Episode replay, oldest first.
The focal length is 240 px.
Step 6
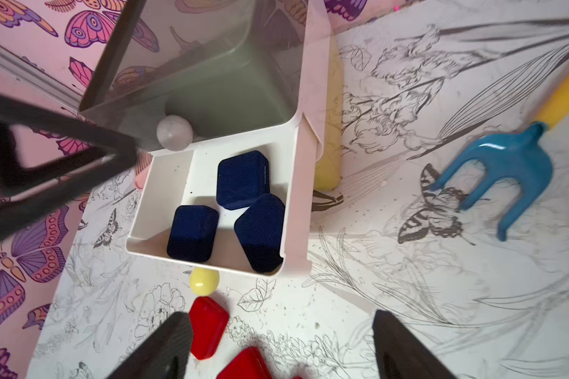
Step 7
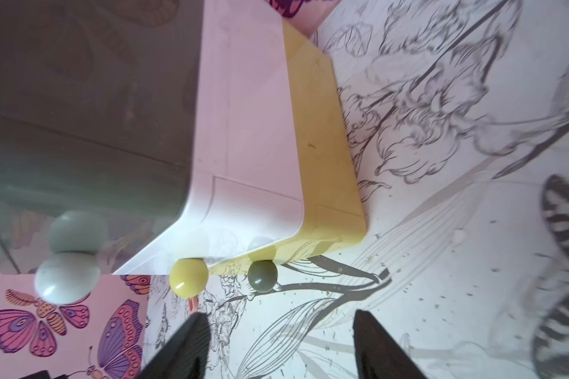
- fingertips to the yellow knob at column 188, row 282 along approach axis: 2.7 inches
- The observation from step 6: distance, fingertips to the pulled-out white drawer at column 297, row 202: 4.6 inches
